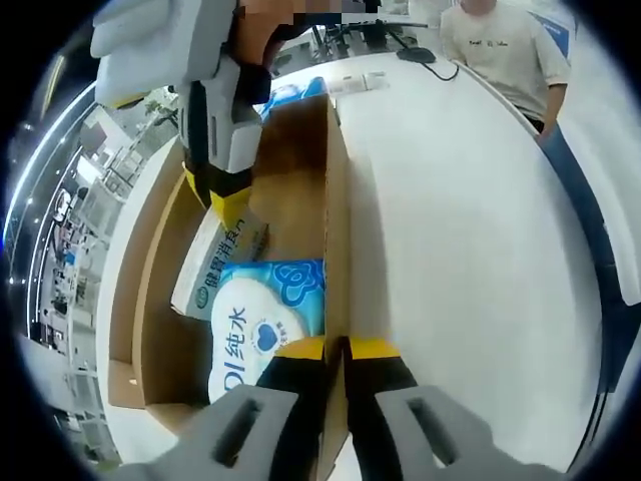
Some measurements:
**Question:** Along the viewing direction, how far away is the long white carton at pixel <213, 263>? Roughly is fine. Spell it out.
**Answer:** Sixteen centimetres.

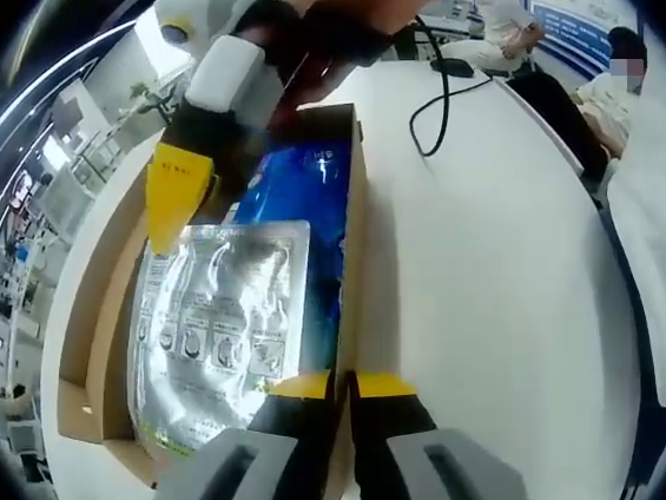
**Question:** Along the viewing direction, how far away is the blue packet at pixel <314, 188>? Roughly is fine. Spell it out.
**Answer:** Eighteen centimetres.

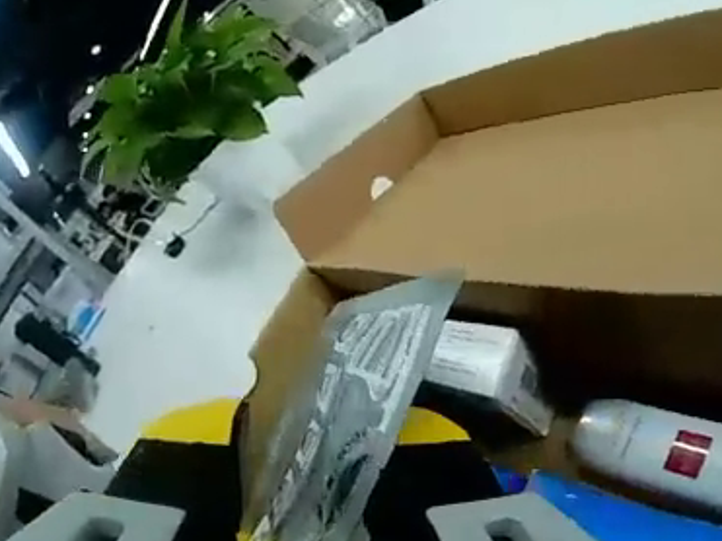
**Question:** Along the viewing direction, how far away is the spot at pixel <547, 30>? Roughly is fine. Spell it out.
**Answer:** Thirty-seven centimetres.

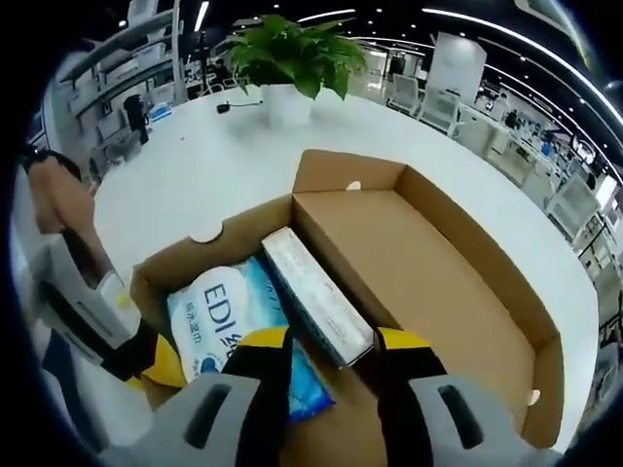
**Question:** Along the viewing direction, how far away is the white bench at pixel <195, 165>? Roughly is fine. Spell it out.
**Answer:** Thirty-six centimetres.

